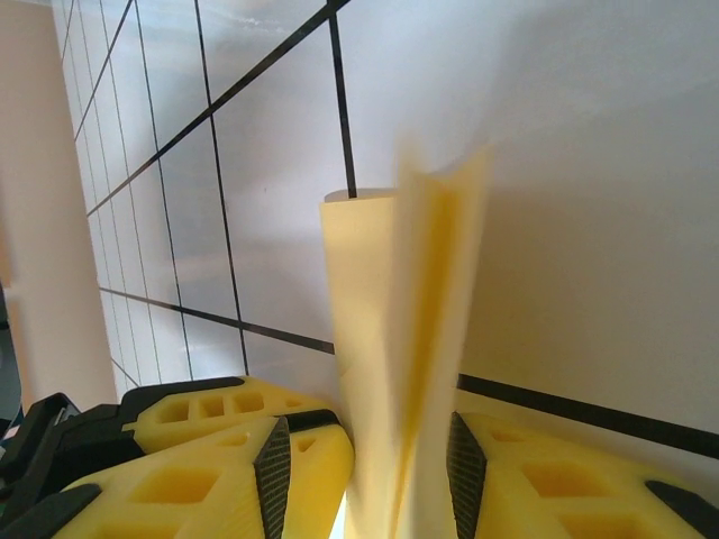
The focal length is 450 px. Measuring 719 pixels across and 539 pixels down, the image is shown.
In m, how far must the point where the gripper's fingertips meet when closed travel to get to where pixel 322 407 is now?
0.057

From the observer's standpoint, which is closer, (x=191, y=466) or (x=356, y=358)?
(x=191, y=466)

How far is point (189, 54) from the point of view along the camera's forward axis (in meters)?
0.213

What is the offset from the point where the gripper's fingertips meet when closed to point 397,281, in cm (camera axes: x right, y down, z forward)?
(0.8, -3.3, 2.4)

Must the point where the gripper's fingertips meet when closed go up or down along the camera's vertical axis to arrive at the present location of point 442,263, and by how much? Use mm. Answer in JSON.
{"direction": "up", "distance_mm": 37}

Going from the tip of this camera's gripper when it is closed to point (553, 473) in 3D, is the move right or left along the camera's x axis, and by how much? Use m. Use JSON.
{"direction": "right", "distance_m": 0.029}

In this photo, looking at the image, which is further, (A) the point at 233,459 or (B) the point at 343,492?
(B) the point at 343,492

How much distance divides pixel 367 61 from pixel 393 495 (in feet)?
0.392

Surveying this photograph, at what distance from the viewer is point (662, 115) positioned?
6.5 centimetres

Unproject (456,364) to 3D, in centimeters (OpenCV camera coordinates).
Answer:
(2.3, 2.1, 10.5)

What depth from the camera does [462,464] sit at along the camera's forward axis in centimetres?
8.2

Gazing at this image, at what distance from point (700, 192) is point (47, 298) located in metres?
0.735

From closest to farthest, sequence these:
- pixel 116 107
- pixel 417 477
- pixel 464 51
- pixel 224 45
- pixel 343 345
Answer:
pixel 464 51
pixel 417 477
pixel 343 345
pixel 224 45
pixel 116 107

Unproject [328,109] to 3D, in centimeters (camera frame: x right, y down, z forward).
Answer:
(-0.9, -4.8, 13.0)

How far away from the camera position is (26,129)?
1.961 ft

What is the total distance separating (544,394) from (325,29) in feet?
0.366

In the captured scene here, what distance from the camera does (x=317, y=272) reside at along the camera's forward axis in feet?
0.489

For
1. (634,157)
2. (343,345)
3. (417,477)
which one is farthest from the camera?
(343,345)

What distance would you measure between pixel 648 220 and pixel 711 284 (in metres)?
0.013

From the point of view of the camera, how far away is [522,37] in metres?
0.080

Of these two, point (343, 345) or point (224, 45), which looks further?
point (224, 45)

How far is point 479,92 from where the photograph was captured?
0.292 ft

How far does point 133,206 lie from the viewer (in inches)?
14.33

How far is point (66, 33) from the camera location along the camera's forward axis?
50.8 cm

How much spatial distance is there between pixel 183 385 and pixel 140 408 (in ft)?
0.051

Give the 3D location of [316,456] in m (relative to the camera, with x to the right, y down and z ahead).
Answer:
(-0.012, 0.052, 0.127)
